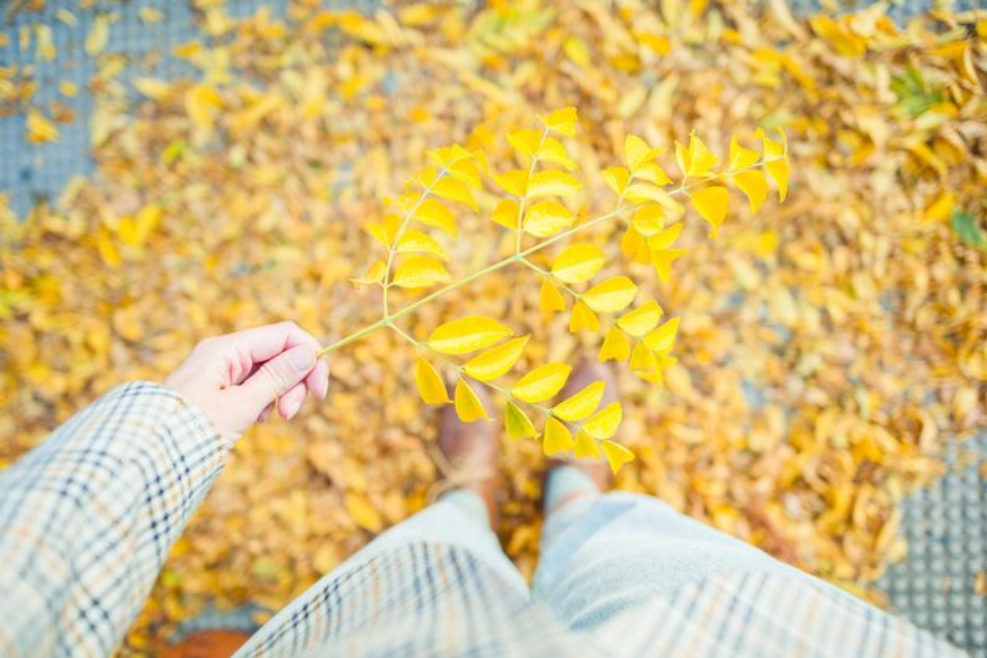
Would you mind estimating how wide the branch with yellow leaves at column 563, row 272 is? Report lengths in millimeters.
I'd put it at 255 millimeters.

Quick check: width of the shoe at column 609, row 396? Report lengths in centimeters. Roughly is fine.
Best guess: 8 centimeters.

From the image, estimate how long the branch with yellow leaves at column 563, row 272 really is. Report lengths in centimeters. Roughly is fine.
It comes to about 37 centimeters.

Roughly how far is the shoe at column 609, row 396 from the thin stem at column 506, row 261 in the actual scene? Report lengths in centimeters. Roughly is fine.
approx 65 centimeters

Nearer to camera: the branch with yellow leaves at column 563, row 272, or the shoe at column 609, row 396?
Closer: the branch with yellow leaves

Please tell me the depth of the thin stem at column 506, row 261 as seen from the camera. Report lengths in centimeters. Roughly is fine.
Maybe 68 centimeters.

